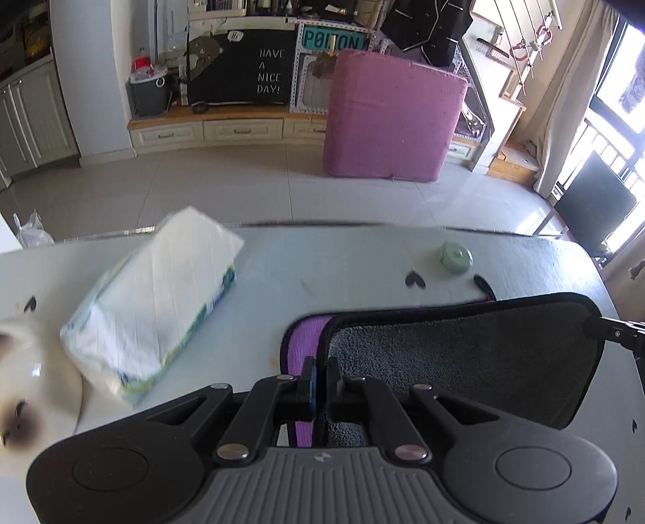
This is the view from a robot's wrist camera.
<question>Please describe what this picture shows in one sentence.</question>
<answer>A black gripper is positioned over a white table holding a tissue pack, a grey and purple cloth item with black edging and a small green object, with a pink upholstered chair and a row of low drawers beyond it.</answer>
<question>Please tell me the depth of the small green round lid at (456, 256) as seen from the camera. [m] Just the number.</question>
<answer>0.377</answer>
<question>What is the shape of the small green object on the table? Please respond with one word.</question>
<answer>Round</answer>
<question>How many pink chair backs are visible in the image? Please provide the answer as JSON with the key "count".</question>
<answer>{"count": 1}</answer>
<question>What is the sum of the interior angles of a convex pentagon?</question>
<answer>540 degrees</answer>
